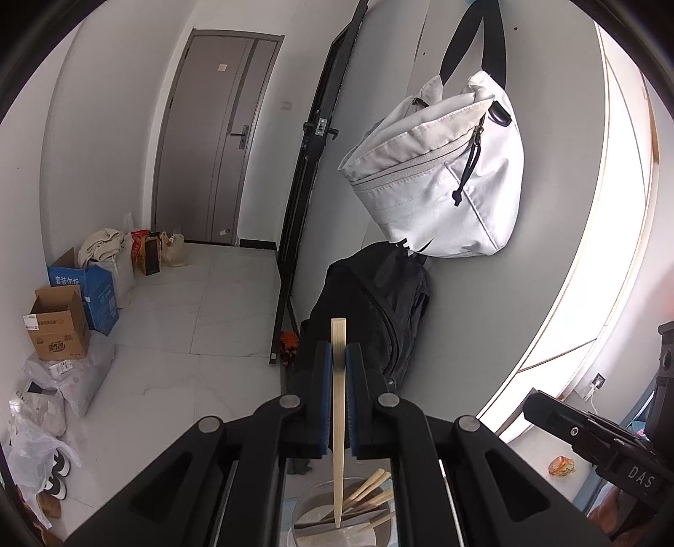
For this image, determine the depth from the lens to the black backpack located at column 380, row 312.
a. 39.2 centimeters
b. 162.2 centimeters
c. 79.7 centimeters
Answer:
a.
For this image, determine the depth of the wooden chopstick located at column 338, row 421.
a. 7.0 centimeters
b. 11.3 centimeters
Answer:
b.
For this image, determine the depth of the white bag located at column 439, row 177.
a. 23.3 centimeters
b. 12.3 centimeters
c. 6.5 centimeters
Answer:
a.
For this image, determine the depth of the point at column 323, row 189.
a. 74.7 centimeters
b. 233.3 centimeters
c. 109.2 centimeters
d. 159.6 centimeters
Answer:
c.
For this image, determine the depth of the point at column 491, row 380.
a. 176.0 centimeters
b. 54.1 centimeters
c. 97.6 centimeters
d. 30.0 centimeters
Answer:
d.
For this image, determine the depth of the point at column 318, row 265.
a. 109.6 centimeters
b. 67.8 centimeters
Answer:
a.
